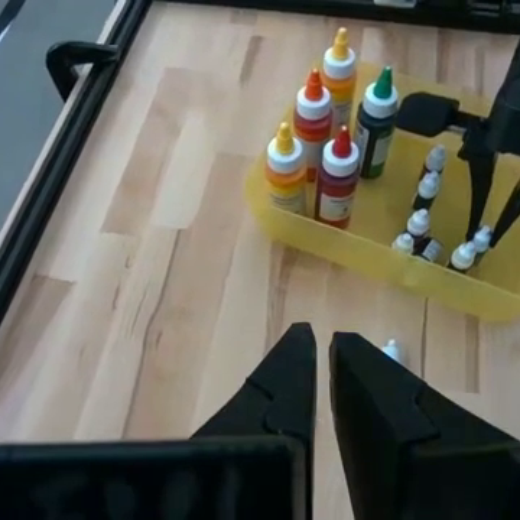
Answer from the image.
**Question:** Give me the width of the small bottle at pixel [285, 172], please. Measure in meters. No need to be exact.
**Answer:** about 0.03 meters

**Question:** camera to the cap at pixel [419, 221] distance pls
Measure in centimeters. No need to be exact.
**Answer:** about 39 centimeters

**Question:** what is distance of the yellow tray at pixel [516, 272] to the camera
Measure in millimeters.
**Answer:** about 416 millimeters

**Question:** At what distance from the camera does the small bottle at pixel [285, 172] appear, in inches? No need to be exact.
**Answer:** about 14 inches

